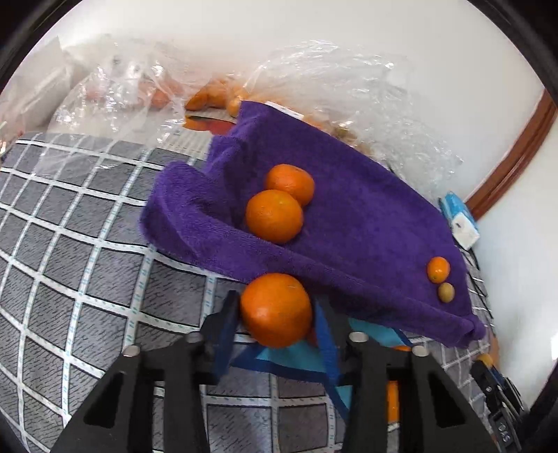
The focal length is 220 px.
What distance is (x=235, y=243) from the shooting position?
0.110 meters

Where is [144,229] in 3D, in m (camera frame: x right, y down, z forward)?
(-0.079, -0.008, 0.112)

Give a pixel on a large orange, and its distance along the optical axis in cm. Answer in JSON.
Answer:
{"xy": [276, 310], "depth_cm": 9.7}

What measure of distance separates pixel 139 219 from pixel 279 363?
0.122 metres

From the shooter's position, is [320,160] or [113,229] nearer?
[113,229]

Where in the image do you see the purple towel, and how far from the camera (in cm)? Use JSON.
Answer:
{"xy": [349, 227], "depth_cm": 20.5}

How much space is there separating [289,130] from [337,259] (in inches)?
6.52

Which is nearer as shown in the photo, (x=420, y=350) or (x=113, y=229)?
(x=420, y=350)

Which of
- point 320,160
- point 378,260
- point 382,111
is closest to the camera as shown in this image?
point 378,260

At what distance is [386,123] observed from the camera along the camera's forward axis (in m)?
0.295

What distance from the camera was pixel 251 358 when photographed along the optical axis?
111 millimetres

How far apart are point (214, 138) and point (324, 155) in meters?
0.151

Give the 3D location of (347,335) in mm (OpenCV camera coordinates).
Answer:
(29, 38, 77)

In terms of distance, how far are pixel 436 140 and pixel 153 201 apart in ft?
1.417

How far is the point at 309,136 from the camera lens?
0.794 ft

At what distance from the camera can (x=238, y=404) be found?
0.300ft

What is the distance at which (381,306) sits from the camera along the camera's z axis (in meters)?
0.134

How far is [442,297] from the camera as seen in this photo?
200mm

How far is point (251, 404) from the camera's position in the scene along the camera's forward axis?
9.3cm
